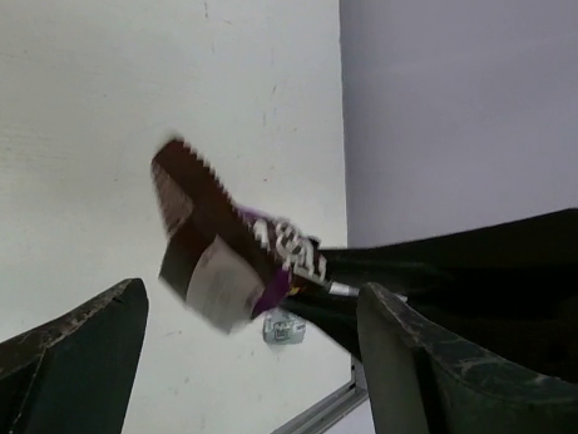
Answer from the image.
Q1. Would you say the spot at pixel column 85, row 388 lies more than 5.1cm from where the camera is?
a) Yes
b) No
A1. a

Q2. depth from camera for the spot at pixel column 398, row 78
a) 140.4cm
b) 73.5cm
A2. b

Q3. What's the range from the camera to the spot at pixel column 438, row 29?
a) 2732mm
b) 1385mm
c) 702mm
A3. c

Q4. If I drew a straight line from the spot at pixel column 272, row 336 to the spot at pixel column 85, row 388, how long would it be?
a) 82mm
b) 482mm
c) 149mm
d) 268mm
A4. b

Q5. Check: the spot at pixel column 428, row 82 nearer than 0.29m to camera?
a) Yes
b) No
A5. b

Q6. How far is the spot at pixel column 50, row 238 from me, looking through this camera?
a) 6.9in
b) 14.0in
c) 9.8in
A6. b

